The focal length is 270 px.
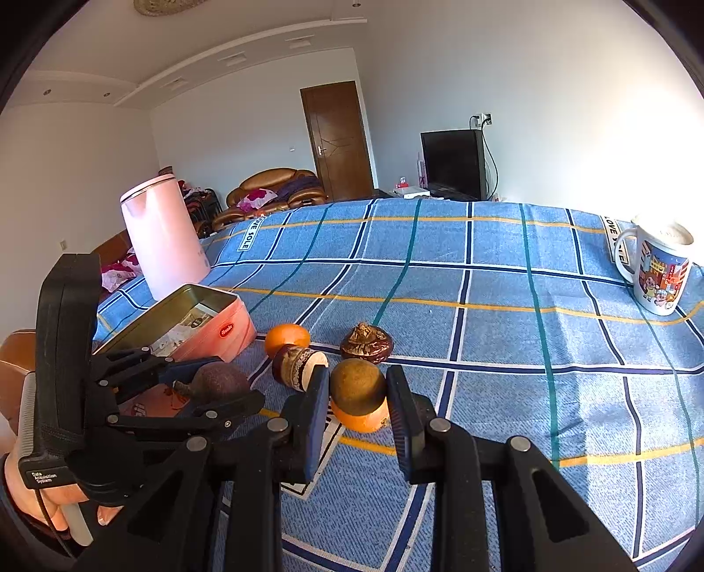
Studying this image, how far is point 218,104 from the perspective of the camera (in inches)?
117.82

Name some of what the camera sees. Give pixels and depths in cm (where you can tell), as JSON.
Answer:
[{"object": "orange", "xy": [363, 420]}, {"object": "tan fruit", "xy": [357, 386], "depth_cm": 10.8}]

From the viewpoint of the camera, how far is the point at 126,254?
2076 millimetres

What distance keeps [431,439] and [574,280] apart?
30.7 cm

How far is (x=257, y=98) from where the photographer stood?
3.114 metres

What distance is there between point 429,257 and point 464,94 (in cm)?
178.3

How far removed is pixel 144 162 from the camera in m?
2.819

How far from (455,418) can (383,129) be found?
3.882 m

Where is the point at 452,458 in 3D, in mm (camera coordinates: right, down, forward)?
(25, 41, 59)

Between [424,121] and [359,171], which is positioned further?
[359,171]

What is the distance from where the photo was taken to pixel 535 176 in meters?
1.055

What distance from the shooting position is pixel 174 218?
0.383 metres

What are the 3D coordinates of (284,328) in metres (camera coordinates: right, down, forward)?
(-0.060, 0.021, 0.224)

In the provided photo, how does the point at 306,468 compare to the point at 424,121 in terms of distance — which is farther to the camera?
the point at 424,121

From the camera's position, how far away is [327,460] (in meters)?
0.148

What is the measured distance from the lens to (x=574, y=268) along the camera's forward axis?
25.6cm

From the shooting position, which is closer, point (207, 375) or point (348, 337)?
point (207, 375)

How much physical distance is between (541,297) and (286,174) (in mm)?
3957
